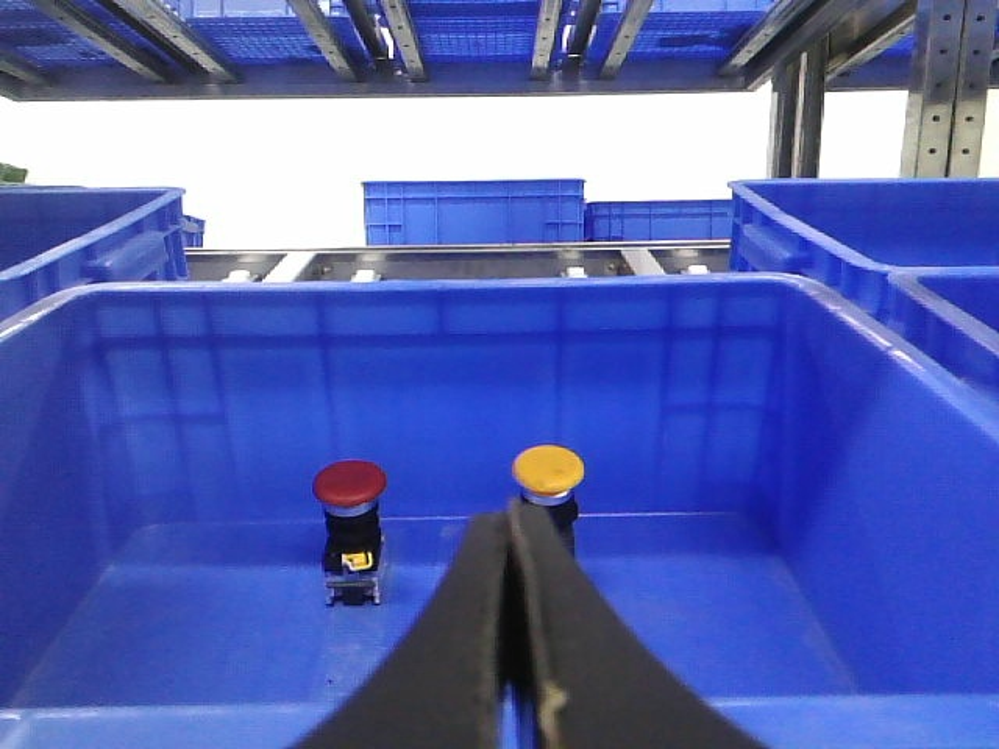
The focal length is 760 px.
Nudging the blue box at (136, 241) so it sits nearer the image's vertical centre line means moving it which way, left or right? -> right
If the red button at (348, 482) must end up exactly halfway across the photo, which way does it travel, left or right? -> right
